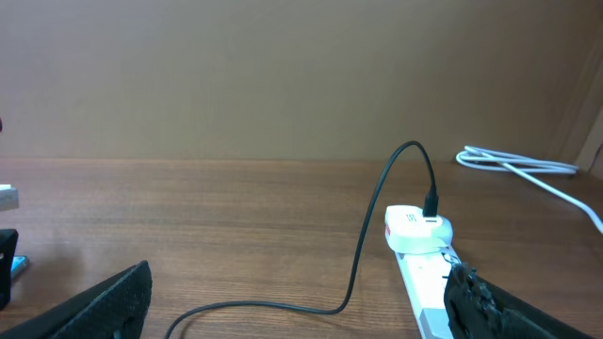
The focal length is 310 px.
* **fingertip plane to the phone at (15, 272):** 19 centimeters
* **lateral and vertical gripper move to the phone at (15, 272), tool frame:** left by 32 centimeters / down by 18 centimeters
